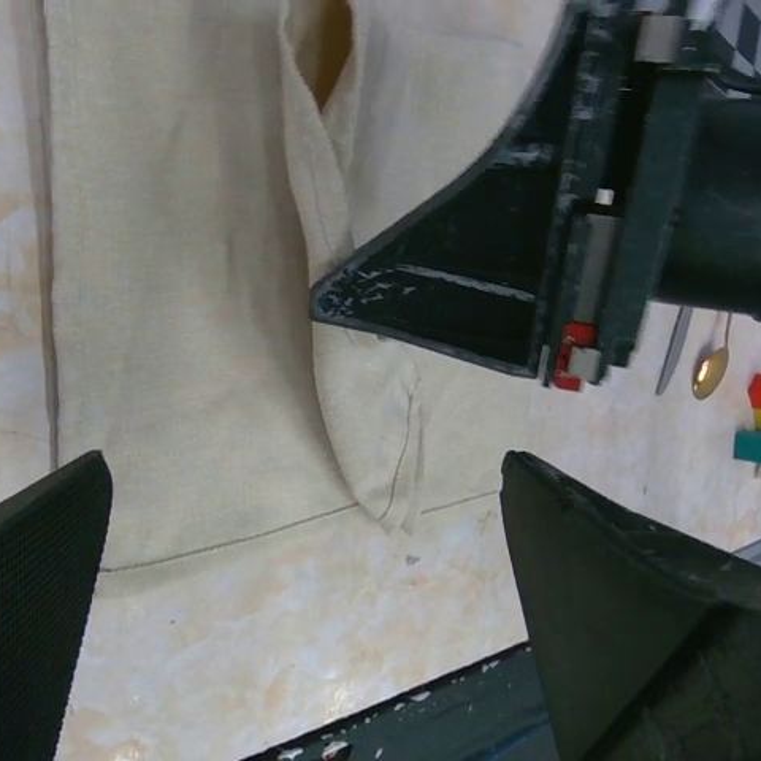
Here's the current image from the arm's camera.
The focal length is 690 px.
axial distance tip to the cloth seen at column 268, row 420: 10.3 centimetres
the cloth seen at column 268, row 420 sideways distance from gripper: Left by 1.7 centimetres
